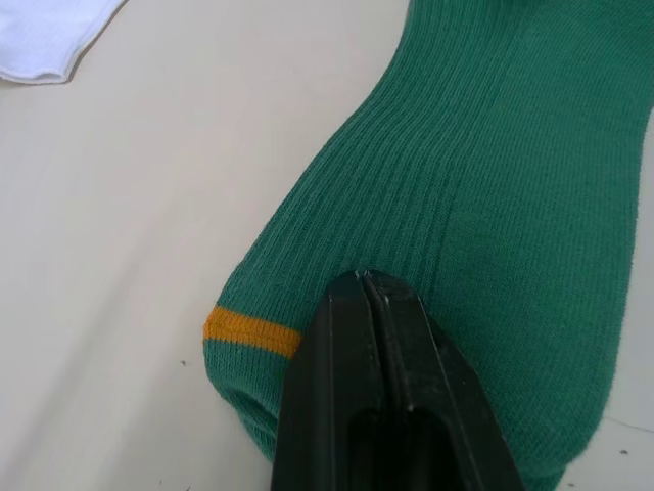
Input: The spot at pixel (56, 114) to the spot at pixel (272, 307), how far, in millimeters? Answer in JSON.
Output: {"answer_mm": 154}
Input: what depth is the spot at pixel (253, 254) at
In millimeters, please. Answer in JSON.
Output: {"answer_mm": 97}
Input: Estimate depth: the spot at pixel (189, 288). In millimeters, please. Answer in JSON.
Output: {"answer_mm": 120}
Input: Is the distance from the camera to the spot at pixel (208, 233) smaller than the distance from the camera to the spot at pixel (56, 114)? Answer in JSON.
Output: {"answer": true}
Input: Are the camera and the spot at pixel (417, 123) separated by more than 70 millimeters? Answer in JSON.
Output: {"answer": true}
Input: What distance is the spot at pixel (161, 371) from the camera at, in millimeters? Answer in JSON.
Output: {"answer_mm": 107}
